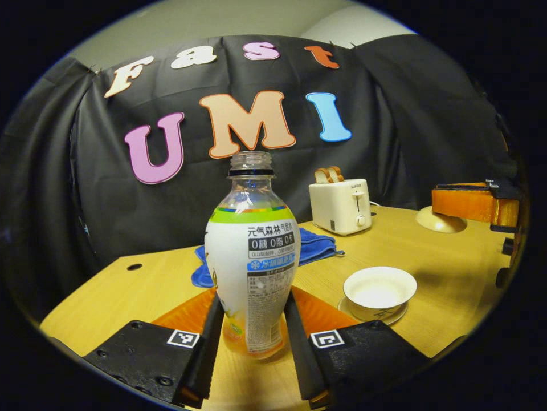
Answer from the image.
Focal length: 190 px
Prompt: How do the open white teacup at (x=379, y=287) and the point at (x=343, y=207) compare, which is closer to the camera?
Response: open white teacup at (x=379, y=287)

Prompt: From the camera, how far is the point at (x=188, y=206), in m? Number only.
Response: 0.627

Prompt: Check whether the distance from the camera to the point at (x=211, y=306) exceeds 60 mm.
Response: Yes.

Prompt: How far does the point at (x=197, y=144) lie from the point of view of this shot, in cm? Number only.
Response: 60.7

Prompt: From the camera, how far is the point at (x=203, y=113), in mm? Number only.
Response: 595

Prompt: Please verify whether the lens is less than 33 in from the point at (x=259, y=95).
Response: Yes.

